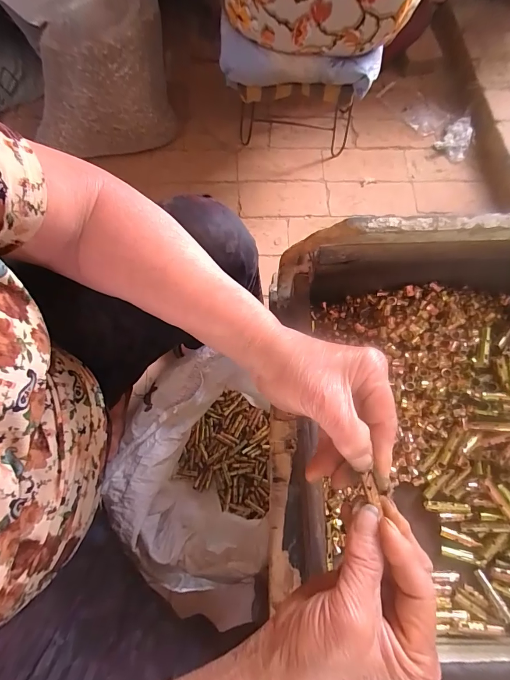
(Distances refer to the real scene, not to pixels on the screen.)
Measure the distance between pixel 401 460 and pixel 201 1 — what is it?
1.349 metres

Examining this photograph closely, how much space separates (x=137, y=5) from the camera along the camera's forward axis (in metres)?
0.733

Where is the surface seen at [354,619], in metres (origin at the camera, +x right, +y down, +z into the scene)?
(0.055, 0.154, 0.194)

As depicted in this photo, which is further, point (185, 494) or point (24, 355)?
point (185, 494)

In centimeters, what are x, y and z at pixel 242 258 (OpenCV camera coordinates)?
(-1.4, -8.9, 38.2)

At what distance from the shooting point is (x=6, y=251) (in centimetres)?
28.3

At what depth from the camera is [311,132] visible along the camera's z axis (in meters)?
1.001

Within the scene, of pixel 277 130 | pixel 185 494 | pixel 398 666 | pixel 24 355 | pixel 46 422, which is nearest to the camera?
pixel 398 666

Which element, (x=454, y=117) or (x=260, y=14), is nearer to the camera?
(x=260, y=14)

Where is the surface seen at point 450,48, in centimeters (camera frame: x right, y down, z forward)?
(61.8, -92.1, 111.5)

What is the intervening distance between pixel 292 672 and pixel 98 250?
324mm

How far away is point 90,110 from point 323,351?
882mm

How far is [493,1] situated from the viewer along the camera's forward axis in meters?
1.147

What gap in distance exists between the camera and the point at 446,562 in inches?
12.91

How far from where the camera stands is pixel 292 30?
0.673 meters

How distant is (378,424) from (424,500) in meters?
0.173

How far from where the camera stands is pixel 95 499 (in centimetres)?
37.0

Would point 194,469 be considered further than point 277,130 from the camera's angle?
No

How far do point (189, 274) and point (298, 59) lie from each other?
69.2 cm

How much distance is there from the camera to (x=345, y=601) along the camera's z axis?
0.657 ft

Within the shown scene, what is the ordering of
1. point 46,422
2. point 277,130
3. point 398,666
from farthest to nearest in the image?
point 277,130 > point 46,422 > point 398,666

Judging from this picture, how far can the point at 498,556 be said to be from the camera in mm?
323

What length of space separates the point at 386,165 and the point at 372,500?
1092mm
